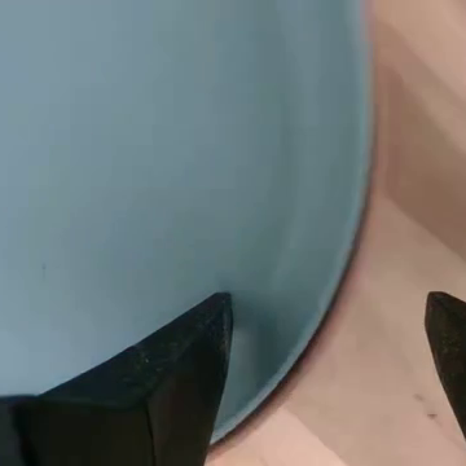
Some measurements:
Estimate the sideways and vertical offset of the grey plate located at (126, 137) from the gripper's line of sight. Left: 0.058 m, up: 0.040 m
